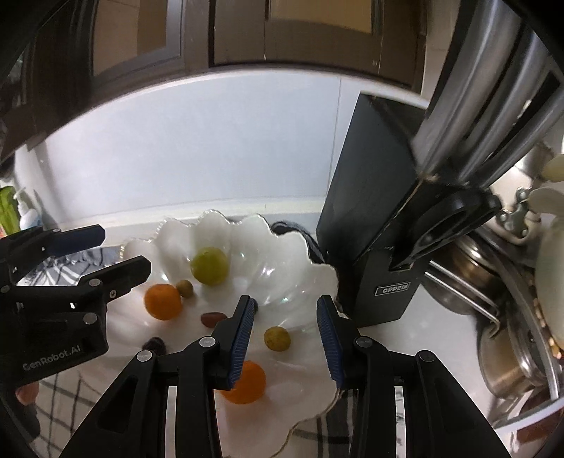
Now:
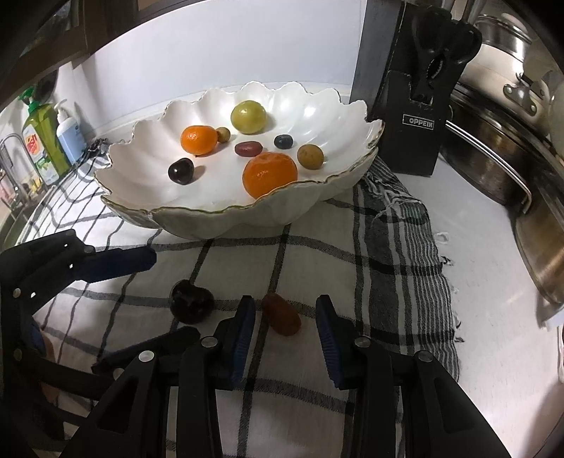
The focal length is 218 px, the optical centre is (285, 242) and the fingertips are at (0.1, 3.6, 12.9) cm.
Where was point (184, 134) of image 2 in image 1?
[148, 296]
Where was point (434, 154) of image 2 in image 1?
[406, 304]
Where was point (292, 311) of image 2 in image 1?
out of view
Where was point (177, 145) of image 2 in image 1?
[143, 307]
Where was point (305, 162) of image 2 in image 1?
[271, 344]
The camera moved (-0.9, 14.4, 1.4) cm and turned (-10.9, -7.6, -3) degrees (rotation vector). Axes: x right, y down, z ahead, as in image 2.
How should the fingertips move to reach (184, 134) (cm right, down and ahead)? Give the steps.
Same point in image 1: (148, 296)
Lens distortion: too large to triangulate
Estimated depth: about 21.8 cm
Right of the camera: about -12.1 cm
Down from the camera: about -13.0 cm
From the fingertips = (right, down, depth) - fingertips = (-12.1, -13.0, 21.8) - (0.1, 3.6, 12.9) = (-12.2, -16.6, 8.9) cm
Would the fingertips close on that exact spot? no
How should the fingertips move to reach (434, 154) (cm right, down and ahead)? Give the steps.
Same point in image 1: (406, 304)
Lens distortion: too large to triangulate
Estimated depth: about 19.8 cm
Right of the camera: about 17.7 cm
Down from the camera: about -10.4 cm
From the fingertips = (right, down, depth) - fingertips = (17.7, -10.4, 19.8) - (0.1, 3.6, 12.9) = (17.6, -14.0, 6.9) cm
Would the fingertips close on that exact spot? no
